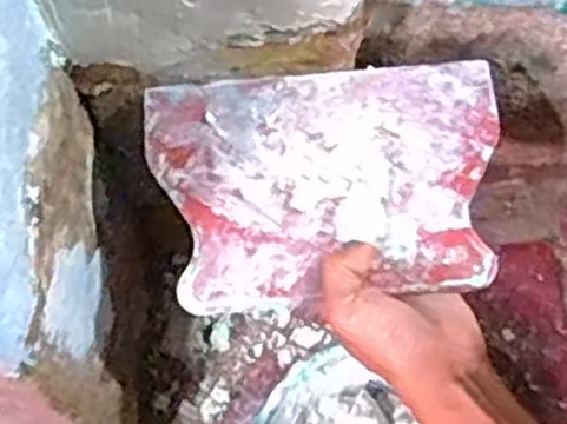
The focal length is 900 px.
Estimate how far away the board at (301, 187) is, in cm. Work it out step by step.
Edge pixels: (144, 144), (498, 144)
True size ~ 20.9 cm
Size in pixels = 498 - 144 = 354 px
Distance from the camera = focal length * true size / size in pixels = 900 * 20.9 / 354 = 53.1 cm
